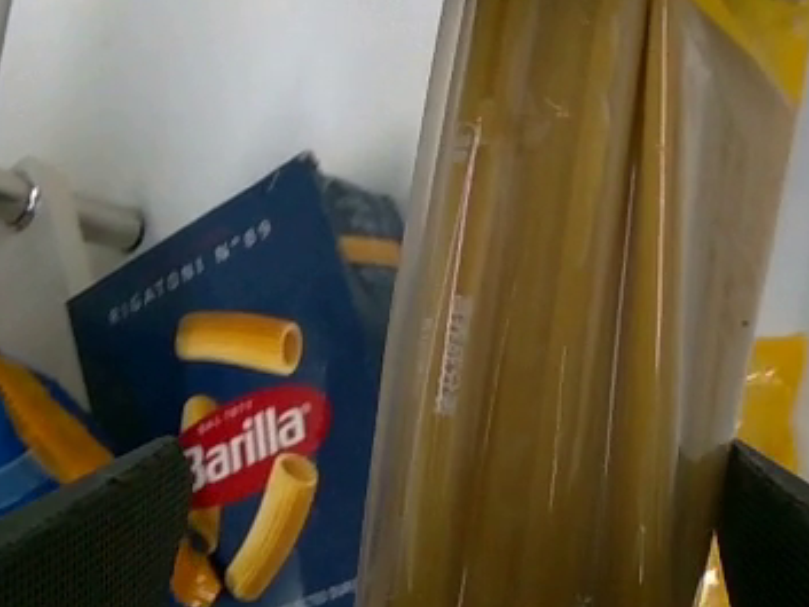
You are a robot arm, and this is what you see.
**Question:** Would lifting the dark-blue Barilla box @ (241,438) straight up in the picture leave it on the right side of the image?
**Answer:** no

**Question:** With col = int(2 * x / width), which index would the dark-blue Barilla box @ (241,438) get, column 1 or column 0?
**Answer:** column 0

